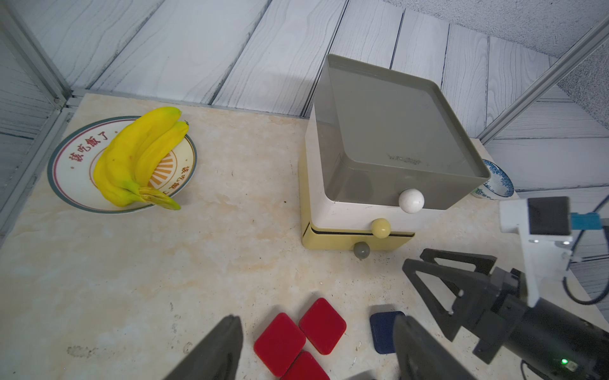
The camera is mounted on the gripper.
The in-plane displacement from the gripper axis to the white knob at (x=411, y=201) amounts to 11.6 cm right and 2.5 cm down.
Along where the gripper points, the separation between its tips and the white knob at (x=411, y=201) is 16.1 cm.
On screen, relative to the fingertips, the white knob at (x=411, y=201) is higher.
